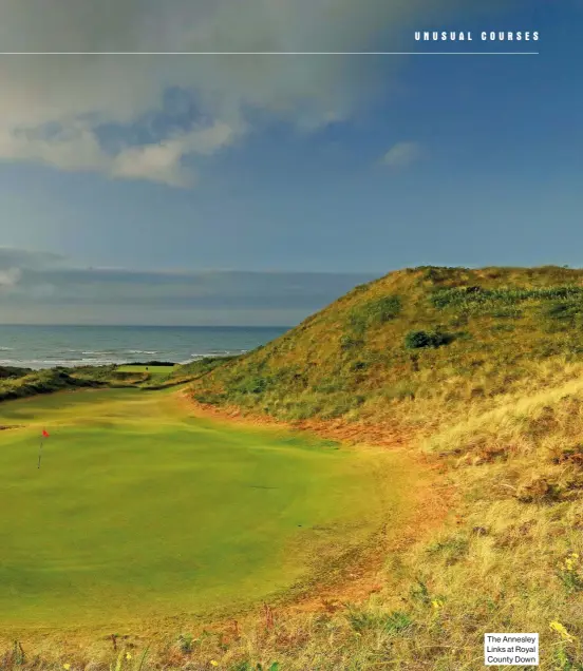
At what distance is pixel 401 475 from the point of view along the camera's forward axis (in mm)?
14141

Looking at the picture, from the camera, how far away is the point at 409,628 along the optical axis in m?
5.57

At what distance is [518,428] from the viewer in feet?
49.6

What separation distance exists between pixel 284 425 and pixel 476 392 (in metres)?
8.63

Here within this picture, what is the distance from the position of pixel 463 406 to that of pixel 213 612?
16.5m

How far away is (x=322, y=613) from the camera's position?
6.93 metres

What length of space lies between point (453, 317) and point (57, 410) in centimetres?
2446

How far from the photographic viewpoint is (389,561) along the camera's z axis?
28.3ft

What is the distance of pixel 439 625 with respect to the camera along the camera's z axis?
5652 millimetres

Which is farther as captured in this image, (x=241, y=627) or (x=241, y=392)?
(x=241, y=392)

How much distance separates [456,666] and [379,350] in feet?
82.7

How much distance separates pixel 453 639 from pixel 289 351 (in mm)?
29437

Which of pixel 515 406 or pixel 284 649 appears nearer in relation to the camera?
pixel 284 649

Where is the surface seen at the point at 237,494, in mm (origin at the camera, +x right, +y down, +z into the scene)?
(-1282, 3746, 12000)

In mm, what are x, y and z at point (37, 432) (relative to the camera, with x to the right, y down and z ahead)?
(-8957, 3408, 17953)

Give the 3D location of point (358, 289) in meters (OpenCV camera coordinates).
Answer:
(5.51, -3.77, 41.81)

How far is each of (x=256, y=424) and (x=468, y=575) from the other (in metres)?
17.3

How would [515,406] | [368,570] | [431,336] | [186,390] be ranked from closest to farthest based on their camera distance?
1. [368,570]
2. [515,406]
3. [431,336]
4. [186,390]

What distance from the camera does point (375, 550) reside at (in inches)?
368

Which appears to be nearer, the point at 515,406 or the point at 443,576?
the point at 443,576

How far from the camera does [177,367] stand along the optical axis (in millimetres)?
68625

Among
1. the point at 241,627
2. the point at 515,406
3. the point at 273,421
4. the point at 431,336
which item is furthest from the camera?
the point at 431,336

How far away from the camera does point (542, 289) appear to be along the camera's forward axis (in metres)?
34.7
